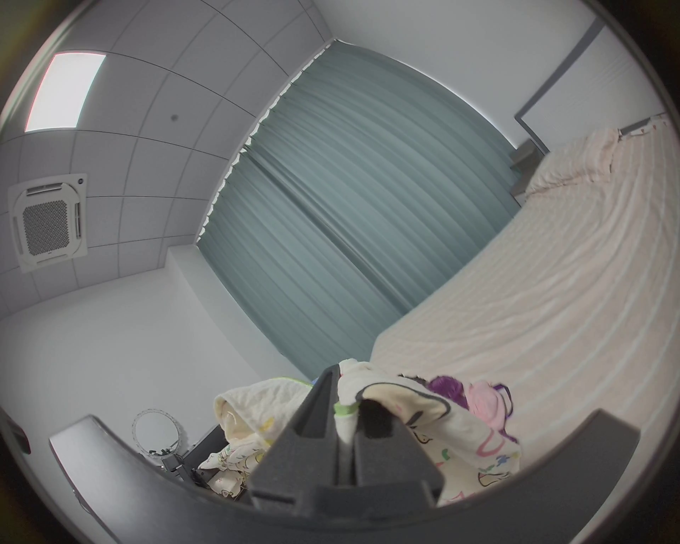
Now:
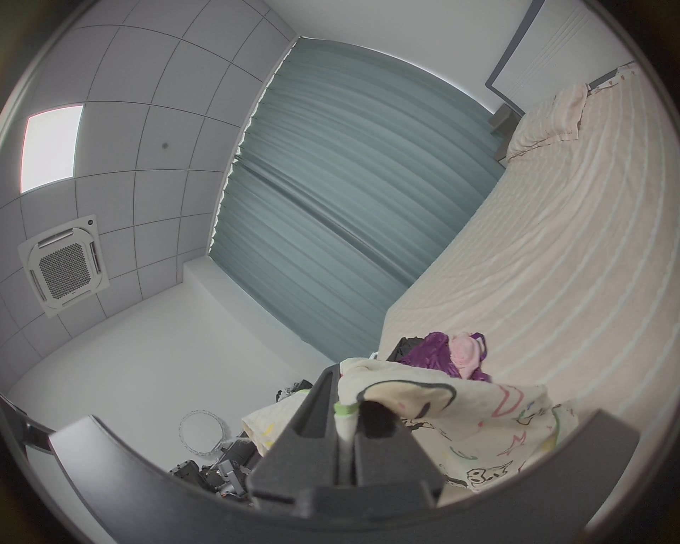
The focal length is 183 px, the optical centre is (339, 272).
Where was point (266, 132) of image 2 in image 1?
[280, 127]
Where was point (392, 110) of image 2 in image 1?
[415, 127]
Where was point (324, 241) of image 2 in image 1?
[320, 251]
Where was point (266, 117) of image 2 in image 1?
[284, 112]
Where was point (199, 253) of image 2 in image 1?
[186, 239]
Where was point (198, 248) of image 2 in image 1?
[186, 234]
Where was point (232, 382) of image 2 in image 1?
[197, 385]
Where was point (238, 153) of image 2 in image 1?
[248, 143]
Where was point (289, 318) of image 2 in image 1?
[269, 327]
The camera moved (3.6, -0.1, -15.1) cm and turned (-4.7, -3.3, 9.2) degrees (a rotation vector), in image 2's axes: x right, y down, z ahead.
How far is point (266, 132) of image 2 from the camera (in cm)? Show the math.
In image 1: (280, 127)
Lens distortion: too large to triangulate
Depth ~ 166.6 cm
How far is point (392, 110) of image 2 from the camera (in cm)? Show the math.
In image 1: (415, 127)
Lens distortion: too large to triangulate
Depth ~ 124.7 cm
